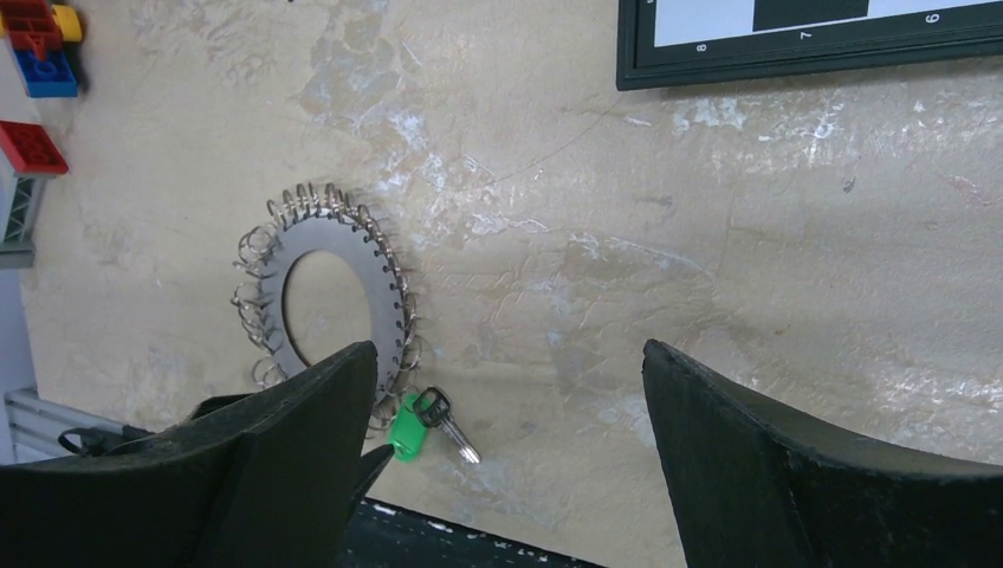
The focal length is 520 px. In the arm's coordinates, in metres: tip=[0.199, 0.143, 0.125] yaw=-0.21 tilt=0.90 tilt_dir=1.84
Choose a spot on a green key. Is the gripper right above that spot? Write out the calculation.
Green key: at (406, 437)
Where the gripper would land: (626, 335)
Error right in the image ≈ -0.139 m
Error up in the image ≈ -0.073 m
Image right, in the arm's axes = (cos(yaw), sin(yaw)) = (cos(-0.21), sin(-0.21)) = (0.978, -0.208)
Image up, in the arm's axes = (-sin(yaw), cos(yaw)) = (0.208, 0.978)
Move = error right × image right + error up × image up = -0.139 × (0.978, -0.208) + (-0.073) × (0.208, 0.978) = (-0.151, -0.042) m
Target = tip + move = (0.199, 0.143) + (-0.151, -0.042) = (0.048, 0.101) m
Length of the move = √((-0.151)² + (-0.042)²) = 0.157 m
Lined up (within 0.02 m)? 0.157 ≥ 0.02, so no
